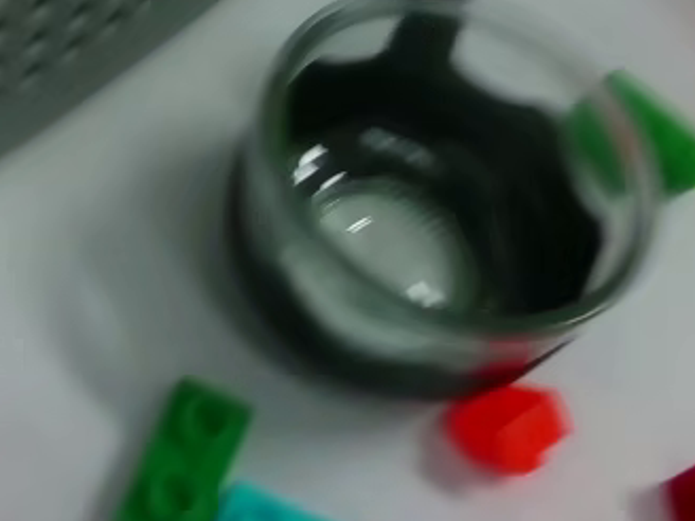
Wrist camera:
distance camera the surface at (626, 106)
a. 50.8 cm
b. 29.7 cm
b
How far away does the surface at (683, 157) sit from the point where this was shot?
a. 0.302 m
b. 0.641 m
a
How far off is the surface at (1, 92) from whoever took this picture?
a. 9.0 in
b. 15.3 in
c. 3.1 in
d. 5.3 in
a
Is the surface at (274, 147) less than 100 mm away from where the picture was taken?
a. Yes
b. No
b
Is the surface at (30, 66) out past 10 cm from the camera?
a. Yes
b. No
a
